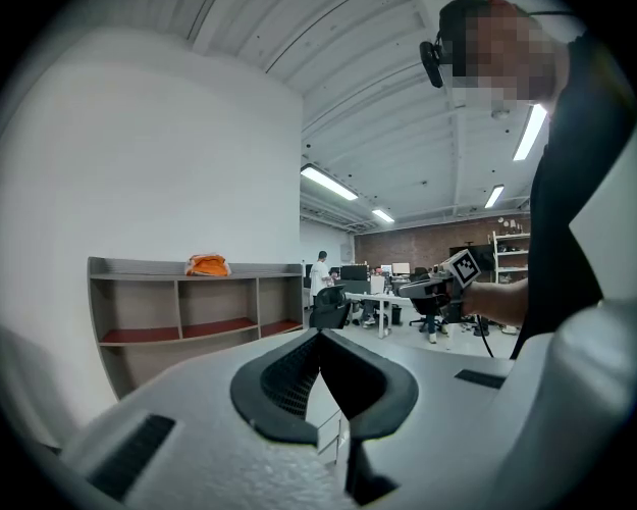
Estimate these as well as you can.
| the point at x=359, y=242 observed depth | 5344 mm |
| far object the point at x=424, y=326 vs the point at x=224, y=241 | the point at x=424, y=326 |
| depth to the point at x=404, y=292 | 340 mm |
